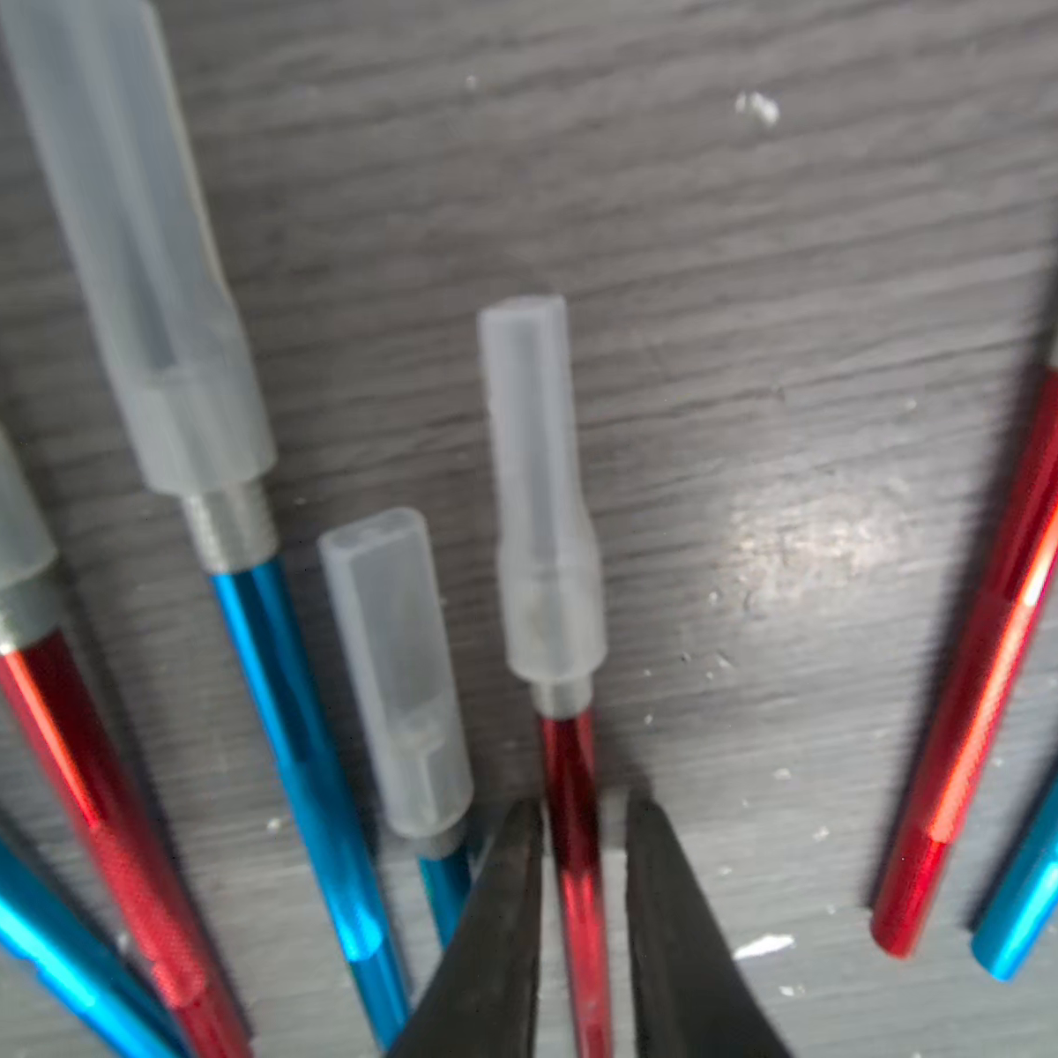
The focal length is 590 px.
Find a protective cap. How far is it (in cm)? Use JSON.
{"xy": [86, 49], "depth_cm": 5.3}
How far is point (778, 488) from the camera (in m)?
0.073
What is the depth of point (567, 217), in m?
0.061
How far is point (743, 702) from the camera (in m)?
0.086
